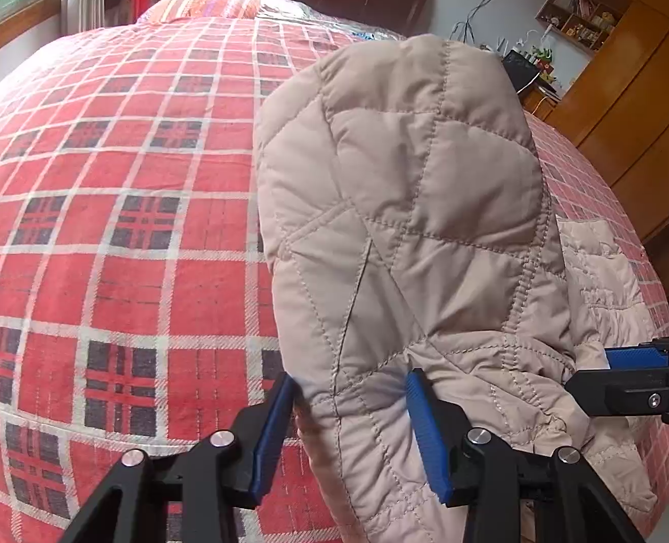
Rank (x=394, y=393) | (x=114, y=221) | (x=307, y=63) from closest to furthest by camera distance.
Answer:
1. (x=394, y=393)
2. (x=114, y=221)
3. (x=307, y=63)

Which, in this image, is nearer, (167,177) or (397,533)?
(397,533)

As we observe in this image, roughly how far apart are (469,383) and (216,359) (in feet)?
0.37

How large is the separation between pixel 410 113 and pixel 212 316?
13.3cm

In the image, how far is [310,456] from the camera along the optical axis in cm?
10.4

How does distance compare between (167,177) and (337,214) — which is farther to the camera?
(167,177)

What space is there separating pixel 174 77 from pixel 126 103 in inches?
2.68

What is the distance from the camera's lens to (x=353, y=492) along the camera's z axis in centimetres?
9.3

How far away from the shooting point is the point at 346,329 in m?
0.11

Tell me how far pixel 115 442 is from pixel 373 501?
0.376 ft

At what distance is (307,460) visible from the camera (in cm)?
12.4

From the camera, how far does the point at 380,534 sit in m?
0.08

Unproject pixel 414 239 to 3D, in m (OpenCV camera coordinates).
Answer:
(0.030, -0.013, 0.118)

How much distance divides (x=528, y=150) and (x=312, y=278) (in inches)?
4.64

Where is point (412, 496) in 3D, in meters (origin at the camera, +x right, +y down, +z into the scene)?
(0.027, 0.080, 0.088)

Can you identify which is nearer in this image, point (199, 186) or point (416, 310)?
point (416, 310)

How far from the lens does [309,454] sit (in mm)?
105

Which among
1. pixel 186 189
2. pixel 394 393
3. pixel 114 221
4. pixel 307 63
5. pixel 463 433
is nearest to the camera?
pixel 463 433

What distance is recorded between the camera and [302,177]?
131 millimetres

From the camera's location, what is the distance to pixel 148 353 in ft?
0.42

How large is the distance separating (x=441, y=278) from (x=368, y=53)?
118mm

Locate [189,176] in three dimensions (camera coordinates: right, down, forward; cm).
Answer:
(-10.0, -6.7, 19.3)

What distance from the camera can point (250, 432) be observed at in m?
0.08
